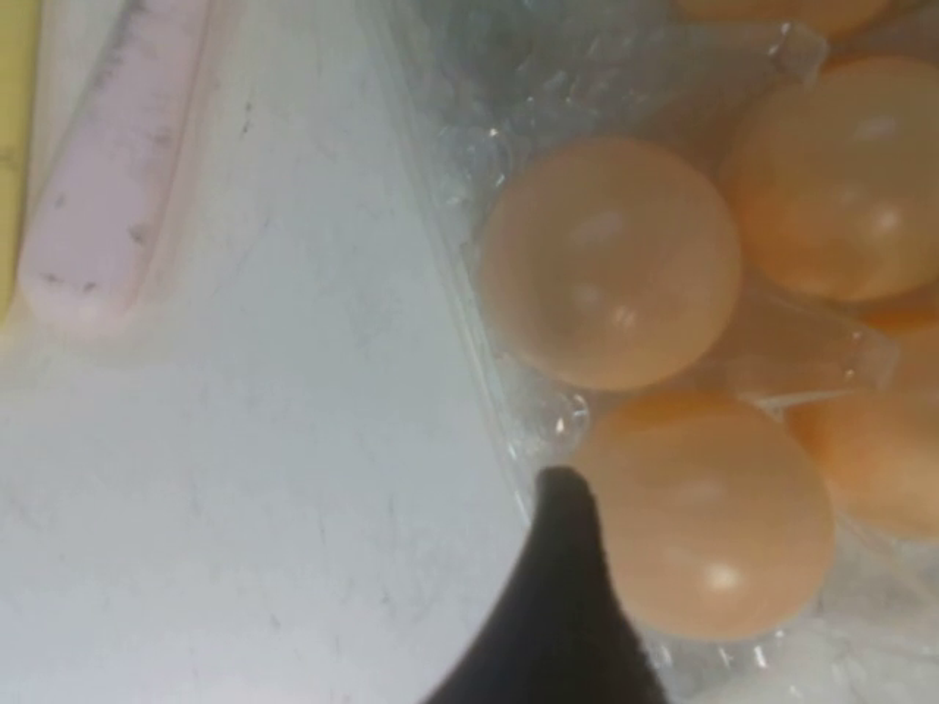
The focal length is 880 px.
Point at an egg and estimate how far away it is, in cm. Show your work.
Pixel: (712, 514)
Opposite edges: (667, 390), (756, 635)
Size in pixels = √((756 − 667)² + (635 − 390)²) = 261 px
Real size ≈ 4.4 cm
Distance from the camera = focal length × real size ÷ size in pixels = 880 × 4.4 ÷ 261 = 14.8 cm
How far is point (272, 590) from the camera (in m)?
0.184
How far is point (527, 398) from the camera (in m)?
0.187
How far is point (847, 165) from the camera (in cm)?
14.4
